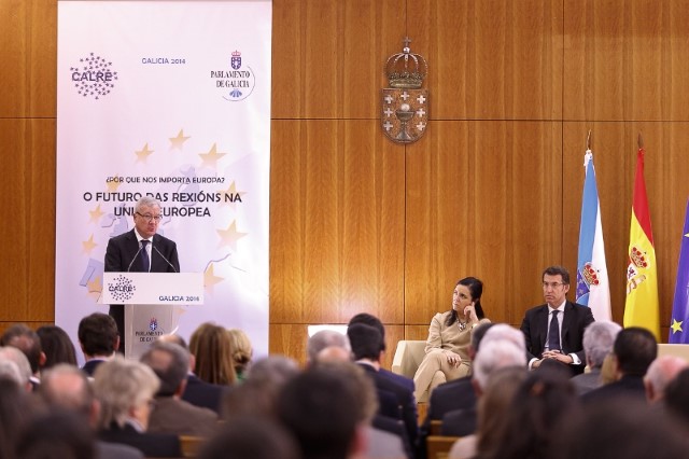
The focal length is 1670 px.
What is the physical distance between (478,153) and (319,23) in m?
1.89

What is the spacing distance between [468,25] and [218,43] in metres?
2.29

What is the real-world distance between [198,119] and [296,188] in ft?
3.58

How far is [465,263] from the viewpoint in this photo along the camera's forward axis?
49.8 ft

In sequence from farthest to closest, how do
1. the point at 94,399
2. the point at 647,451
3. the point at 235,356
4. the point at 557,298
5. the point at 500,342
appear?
1. the point at 557,298
2. the point at 235,356
3. the point at 500,342
4. the point at 94,399
5. the point at 647,451

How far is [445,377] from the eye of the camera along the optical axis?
13441 millimetres

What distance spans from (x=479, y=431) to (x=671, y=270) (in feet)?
34.2

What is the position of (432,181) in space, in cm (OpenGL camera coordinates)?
(80, 44, -1520)

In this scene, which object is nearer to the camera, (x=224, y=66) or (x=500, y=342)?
(x=500, y=342)

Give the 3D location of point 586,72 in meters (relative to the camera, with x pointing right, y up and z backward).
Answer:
(2.21, 1.43, -15.23)

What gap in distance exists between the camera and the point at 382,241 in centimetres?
1524

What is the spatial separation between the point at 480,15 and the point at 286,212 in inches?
99.5

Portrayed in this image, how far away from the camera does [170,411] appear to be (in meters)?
7.16

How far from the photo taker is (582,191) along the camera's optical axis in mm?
15118

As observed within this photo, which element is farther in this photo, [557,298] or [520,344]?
[557,298]

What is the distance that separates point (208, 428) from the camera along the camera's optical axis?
7014mm

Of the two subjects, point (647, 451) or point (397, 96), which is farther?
point (397, 96)

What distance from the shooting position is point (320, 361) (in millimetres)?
6598

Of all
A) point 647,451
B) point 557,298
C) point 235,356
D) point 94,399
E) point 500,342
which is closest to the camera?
point 647,451

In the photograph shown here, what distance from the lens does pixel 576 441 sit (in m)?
2.96

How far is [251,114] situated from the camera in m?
15.2

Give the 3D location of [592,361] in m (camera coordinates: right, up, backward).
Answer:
(1.41, -0.75, -9.50)

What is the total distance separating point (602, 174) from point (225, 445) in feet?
41.5
